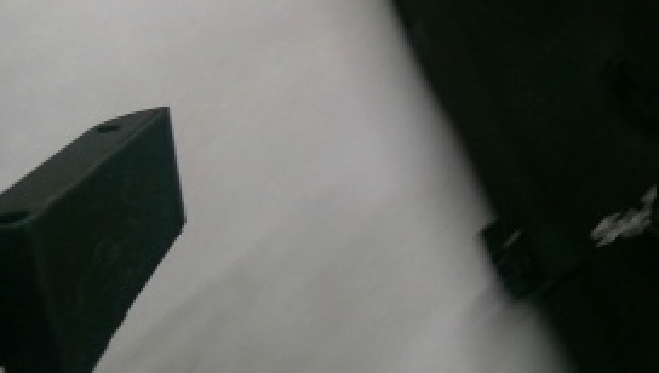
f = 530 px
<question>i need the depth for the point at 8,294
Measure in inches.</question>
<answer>~2.5 inches.</answer>
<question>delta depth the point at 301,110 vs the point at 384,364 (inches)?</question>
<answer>~1.0 inches.</answer>
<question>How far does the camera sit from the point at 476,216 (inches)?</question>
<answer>~5.5 inches.</answer>
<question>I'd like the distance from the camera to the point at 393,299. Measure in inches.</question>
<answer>~5.2 inches.</answer>
